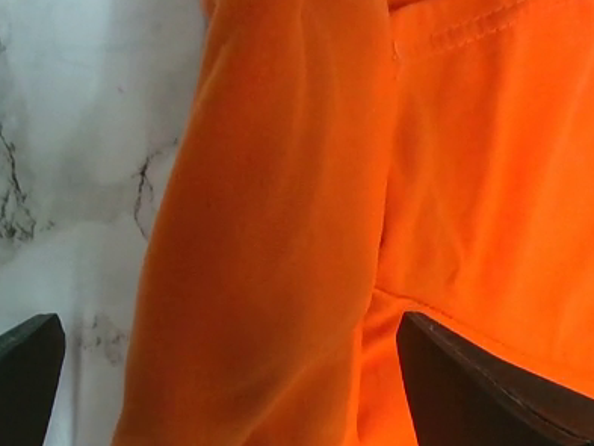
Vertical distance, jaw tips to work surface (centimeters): 3.9
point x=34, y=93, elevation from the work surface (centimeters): 0.0
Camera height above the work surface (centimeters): 17.9
